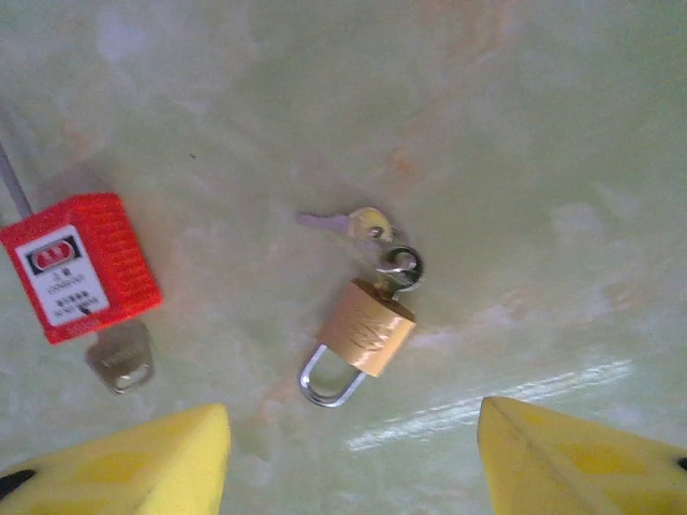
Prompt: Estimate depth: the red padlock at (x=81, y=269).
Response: roughly 141 mm

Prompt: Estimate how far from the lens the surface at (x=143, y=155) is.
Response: roughly 150 mm

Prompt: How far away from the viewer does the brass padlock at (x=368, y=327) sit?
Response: roughly 137 mm

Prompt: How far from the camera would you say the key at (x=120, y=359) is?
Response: roughly 155 mm

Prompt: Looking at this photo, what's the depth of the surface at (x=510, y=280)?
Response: roughly 134 mm

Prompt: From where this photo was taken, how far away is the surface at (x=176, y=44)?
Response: roughly 140 mm

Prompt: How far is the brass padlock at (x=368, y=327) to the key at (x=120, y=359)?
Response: roughly 94 mm

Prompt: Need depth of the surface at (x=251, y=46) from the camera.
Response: roughly 135 mm

